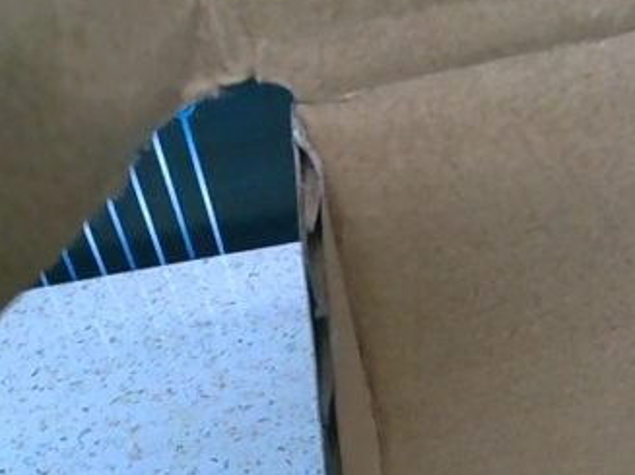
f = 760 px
Could you estimate how far the spot at pixel (x=148, y=359) is from the camera?
(1) 56.2 centimeters
(2) 126.8 centimeters
(3) 84.4 centimeters
(4) 37.4 centimeters

(4)

The spot at pixel (x=334, y=30) closer than the spot at pixel (x=216, y=334)?
(1) No
(2) Yes

(2)

Find the distance between the spot at pixel (x=41, y=423) and the spot at pixel (x=334, y=30).
(1) 31.1 centimeters
(2) 45.6 centimeters
(3) 66.8 centimeters

(1)

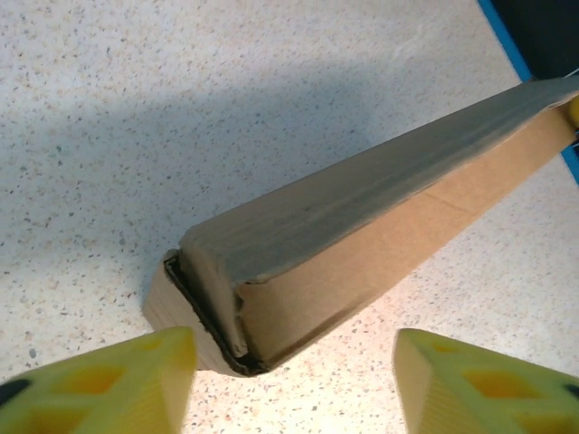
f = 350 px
Could you estimate how far the spot at pixel (x=334, y=84) is from the camera?
(1) 23.8 centimeters
(2) 8.4 centimeters
(3) 39.9 centimeters
(4) 14.2 centimeters

(3)

The spot at pixel (x=21, y=137) closer than the spot at pixel (x=406, y=71)?
(1) No
(2) Yes

(2)

Find the distance between the spot at pixel (x=334, y=84) and the spot at pixel (x=21, y=137).
(1) 9.9 centimeters
(2) 17.3 centimeters
(3) 30.0 centimeters
(4) 5.7 centimeters

(3)

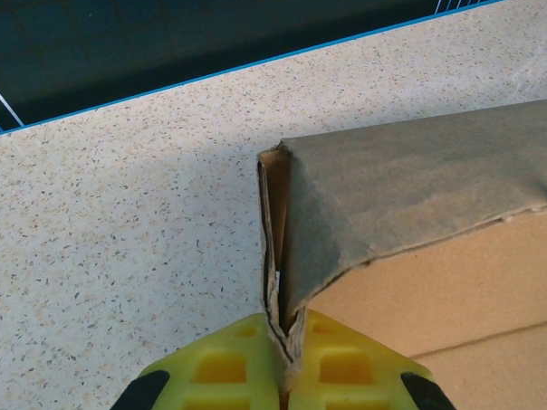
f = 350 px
Could you estimate how far the spot at pixel (x=19, y=162) is from the camera?
(1) 233.1 centimeters
(2) 30.0 centimeters
(3) 117.8 centimeters
(4) 59.5 centimeters

(2)

The spot at pixel (x=133, y=242) closer than the spot at pixel (x=349, y=28)?
(1) Yes
(2) No

(1)

Find the distance between the spot at pixel (x=19, y=162) and the spot at pixel (x=344, y=59).
(1) 50.4 centimeters
(2) 32.9 centimeters

(2)

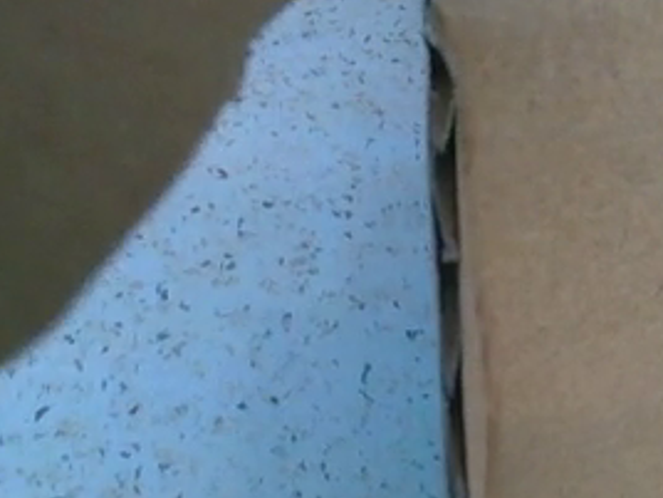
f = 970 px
Could you estimate how far the spot at pixel (x=278, y=380) is from the camera?
(1) 12.4 centimeters
(2) 58.4 centimeters
(3) 26.9 centimeters

(3)

Find the distance between the spot at pixel (x=416, y=486) and the spot at pixel (x=278, y=380).
(1) 10.5 centimeters
(2) 4.9 centimeters

(2)

